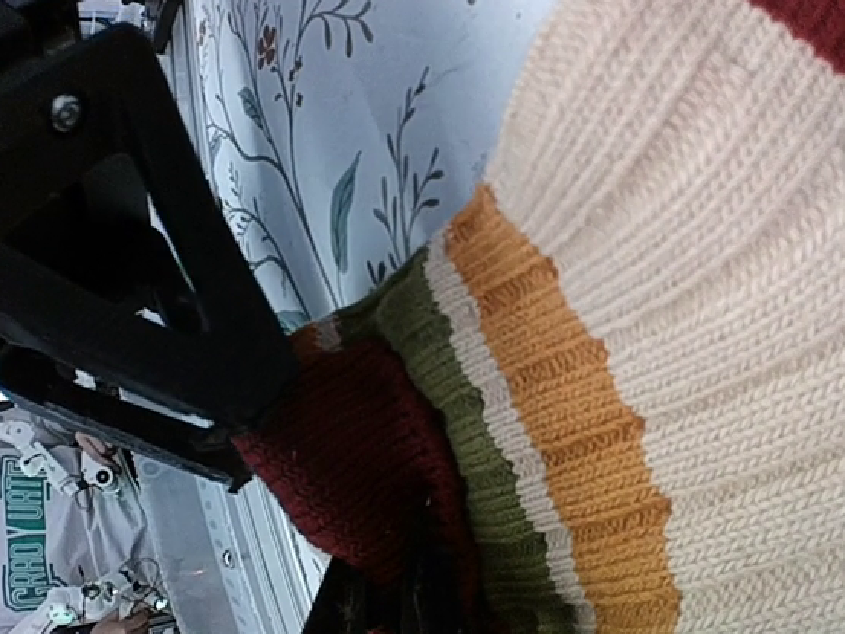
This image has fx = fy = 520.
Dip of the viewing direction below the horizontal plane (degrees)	39
